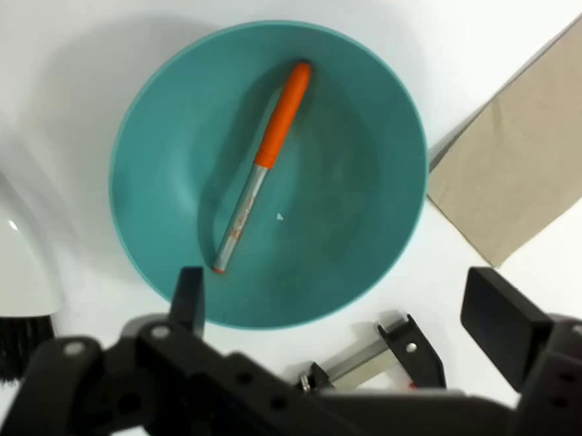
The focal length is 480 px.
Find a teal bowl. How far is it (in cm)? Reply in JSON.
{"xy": [341, 198], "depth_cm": 32.2}
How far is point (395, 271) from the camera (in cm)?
36.3
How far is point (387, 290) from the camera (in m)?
0.370
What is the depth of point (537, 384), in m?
0.089
